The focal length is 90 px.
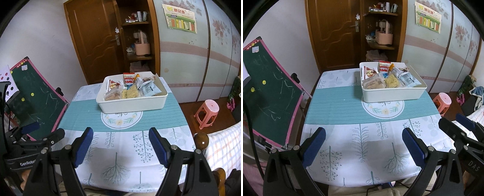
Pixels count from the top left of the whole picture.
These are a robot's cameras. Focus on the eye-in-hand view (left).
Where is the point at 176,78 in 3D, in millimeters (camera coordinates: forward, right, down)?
(980, 704, -322)

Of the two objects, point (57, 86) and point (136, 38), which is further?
point (136, 38)

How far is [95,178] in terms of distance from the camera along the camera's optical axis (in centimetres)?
23.1

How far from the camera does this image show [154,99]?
358 millimetres

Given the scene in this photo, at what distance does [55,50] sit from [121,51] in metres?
1.072

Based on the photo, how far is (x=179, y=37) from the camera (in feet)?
2.078

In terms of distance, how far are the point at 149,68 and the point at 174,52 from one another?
0.469m

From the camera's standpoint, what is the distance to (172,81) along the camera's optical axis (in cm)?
101.3

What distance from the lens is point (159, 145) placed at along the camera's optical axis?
0.270ft

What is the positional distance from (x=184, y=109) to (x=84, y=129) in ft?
4.466

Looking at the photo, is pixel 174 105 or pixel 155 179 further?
pixel 174 105

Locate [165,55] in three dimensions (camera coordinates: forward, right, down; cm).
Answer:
(81.2, 48.5, -52.0)

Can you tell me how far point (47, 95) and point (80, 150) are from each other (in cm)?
84.7

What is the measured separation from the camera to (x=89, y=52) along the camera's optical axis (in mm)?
1433

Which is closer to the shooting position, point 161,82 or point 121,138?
point 121,138

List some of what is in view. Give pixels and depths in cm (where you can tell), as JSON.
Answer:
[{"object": "red cookie pack", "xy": [128, 79], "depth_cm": 55.0}, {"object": "pink stool", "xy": [207, 113]}, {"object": "white tub", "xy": [132, 104], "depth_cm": 38.9}, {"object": "wooden chair knob", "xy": [201, 140]}, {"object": "round emblem", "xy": [122, 119], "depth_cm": 41.1}]

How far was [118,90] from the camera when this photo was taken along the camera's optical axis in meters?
0.462

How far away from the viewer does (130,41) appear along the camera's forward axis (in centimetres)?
125.1
